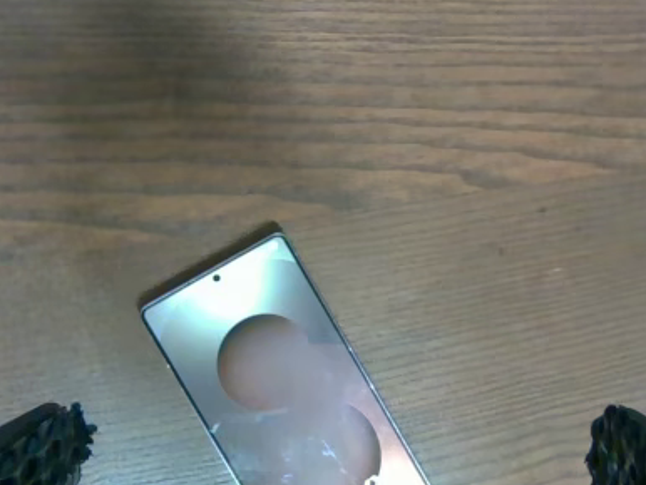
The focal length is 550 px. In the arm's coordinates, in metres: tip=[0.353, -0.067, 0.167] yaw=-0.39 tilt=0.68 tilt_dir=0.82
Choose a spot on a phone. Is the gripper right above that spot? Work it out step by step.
Phone: at (258, 353)
Going straight down, the gripper lands at: (237, 377)
Gap right in the picture ≈ 0.009 m
Gap up in the picture ≈ 0.011 m
Picture right, in the arm's axes = (cos(yaw), sin(yaw)) = (cos(-0.39), sin(-0.39)) = (0.925, -0.380)
Picture up, in the arm's axes = (-sin(yaw), cos(yaw)) = (0.380, 0.925)
Move = gap right × picture right + gap up × picture up = 0.009 × (0.925, -0.380) + 0.011 × (0.380, 0.925) = (0.013, 0.007) m
Goal = tip + move = (0.353, -0.067) + (0.013, 0.007) = (0.366, -0.060) m
Length of the move = √(0.013² + 0.007²) = 0.015 m
Lined up (within 0.02 m)? 0.015 < 0.02, so yes
